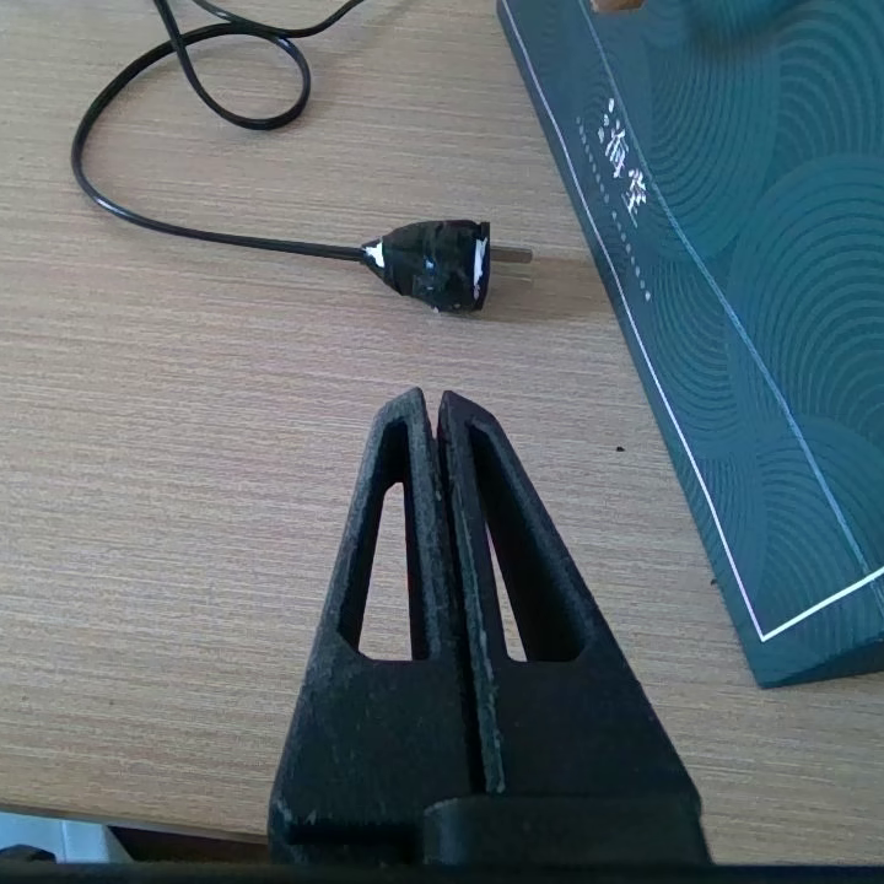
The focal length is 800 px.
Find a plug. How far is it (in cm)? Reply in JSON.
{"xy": [431, 255], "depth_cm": 25.8}
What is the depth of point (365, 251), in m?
0.263
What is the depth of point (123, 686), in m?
0.216
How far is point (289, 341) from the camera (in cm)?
26.9
